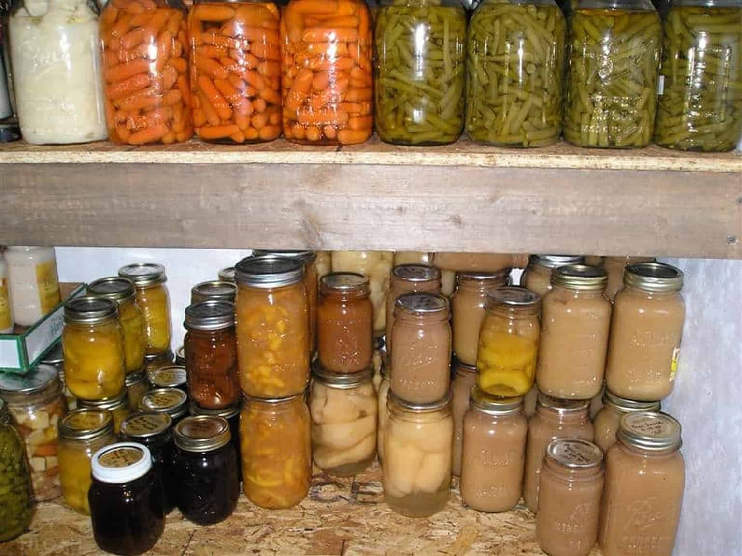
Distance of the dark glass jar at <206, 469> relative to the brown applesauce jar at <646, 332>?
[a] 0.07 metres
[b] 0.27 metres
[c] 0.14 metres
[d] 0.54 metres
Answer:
d
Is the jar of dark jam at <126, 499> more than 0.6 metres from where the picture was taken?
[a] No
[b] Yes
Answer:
b
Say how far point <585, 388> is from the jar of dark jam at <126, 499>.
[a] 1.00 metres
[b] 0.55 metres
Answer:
b
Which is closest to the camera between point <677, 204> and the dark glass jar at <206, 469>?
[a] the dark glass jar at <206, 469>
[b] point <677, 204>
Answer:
b
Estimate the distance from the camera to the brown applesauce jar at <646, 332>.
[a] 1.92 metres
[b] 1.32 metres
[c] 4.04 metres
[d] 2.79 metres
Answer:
b
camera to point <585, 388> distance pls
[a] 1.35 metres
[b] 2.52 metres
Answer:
a
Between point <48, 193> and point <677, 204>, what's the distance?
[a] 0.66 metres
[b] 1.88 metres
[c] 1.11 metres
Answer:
a
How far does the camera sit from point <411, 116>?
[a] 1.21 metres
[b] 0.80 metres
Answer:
a
